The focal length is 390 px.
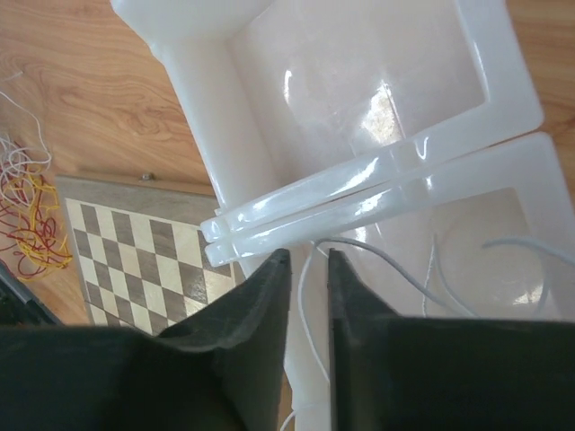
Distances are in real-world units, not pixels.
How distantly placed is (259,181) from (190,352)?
19.0cm

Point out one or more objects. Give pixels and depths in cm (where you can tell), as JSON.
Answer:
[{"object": "separate white wire", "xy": [555, 250]}, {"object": "translucent tray", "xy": [508, 81], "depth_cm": 8.6}]

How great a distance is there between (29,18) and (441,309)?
0.477 m

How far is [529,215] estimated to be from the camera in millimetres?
90

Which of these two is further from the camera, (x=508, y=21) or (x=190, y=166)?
(x=190, y=166)

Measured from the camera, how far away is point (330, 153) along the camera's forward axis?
215 mm

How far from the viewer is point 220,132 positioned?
0.220m

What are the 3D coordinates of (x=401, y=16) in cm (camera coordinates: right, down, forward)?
(5.2, -9.1, 17.0)

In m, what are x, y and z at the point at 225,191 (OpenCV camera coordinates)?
(-0.033, -0.013, 0.217)

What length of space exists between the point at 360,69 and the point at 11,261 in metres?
0.749

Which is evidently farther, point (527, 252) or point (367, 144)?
point (367, 144)

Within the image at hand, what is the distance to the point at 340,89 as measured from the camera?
20.0 centimetres

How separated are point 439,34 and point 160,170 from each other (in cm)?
24.8

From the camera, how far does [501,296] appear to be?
17.2 centimetres

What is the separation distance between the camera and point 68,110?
41.3cm

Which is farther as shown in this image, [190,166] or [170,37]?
[190,166]

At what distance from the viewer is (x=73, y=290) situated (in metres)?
0.554

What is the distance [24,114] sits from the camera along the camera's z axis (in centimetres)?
49.1
